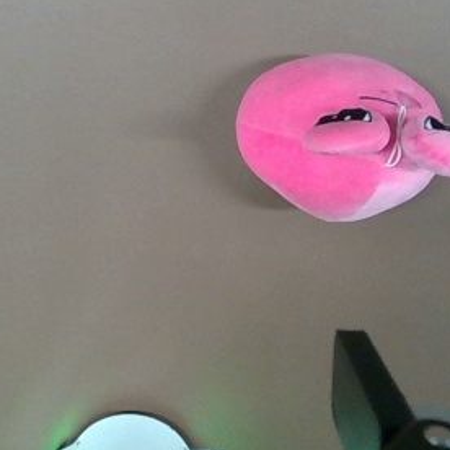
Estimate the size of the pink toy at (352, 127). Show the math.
Physical size ≈ 16.5 cm
Edge pixels: (256, 173), (427, 92)
Size in pixels = √((427 − 256)² + (173 − 92)²) = 189 px
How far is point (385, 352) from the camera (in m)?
0.680
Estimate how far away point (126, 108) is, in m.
0.637
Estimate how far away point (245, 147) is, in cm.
56.8
